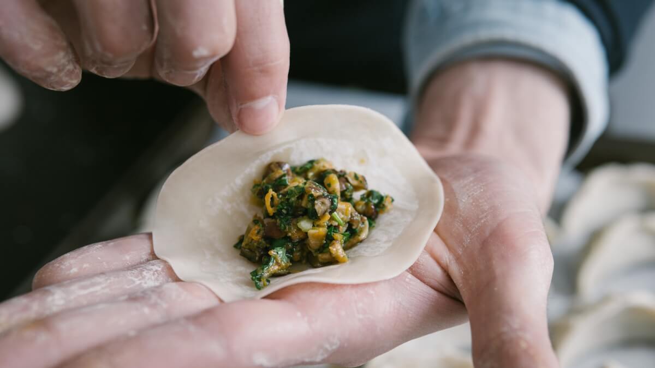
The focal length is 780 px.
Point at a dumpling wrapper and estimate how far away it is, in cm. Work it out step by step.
Pixel: (296, 140)
Edges: (154, 224), (435, 175)
Apparent span = sqrt((435 - 154)^2 + (224 - 175)^2) = 285 px
Actual span: about 9.0 cm
Depth = focal length * actual span / apparent span = 780 * 9.0 / 285 = 24.6 cm
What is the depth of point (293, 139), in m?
0.250
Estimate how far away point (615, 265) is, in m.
0.337
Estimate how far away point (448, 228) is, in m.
0.232
